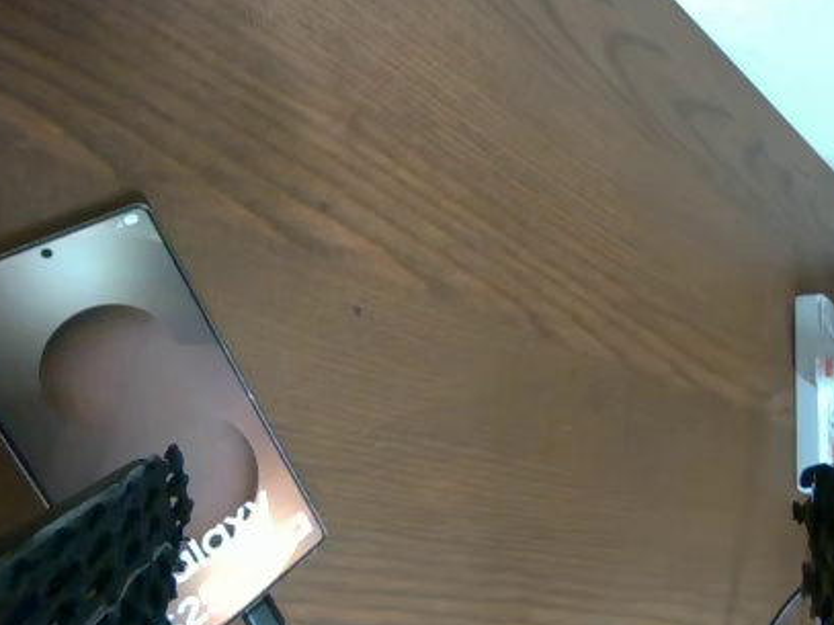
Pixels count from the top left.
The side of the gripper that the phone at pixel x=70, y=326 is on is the left.
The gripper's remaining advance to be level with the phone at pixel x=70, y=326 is 12.8 centimetres.
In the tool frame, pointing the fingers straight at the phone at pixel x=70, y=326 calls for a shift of 15.5 centimetres left and 4.9 centimetres down.
